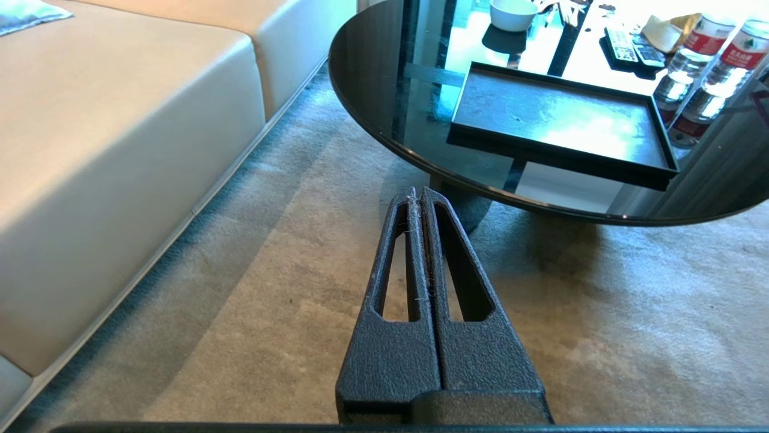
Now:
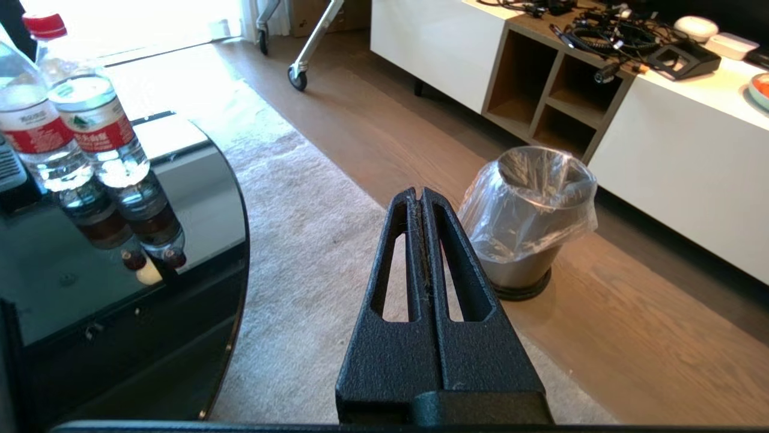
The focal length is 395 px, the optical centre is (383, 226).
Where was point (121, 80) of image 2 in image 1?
hidden
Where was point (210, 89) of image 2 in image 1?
hidden
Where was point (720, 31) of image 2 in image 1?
out of view
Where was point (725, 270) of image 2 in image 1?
out of view
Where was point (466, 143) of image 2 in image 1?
hidden
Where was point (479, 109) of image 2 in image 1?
hidden
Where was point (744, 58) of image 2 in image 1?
out of view
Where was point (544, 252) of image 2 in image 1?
hidden
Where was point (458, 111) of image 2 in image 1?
hidden
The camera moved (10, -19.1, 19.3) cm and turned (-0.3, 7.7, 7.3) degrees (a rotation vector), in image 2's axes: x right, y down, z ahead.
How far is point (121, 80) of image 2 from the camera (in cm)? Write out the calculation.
In image 1: hidden, so can't triangulate
Estimated depth ~ 153.8 cm
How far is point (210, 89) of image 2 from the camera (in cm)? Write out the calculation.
In image 1: hidden, so can't triangulate
Estimated depth ~ 152.2 cm
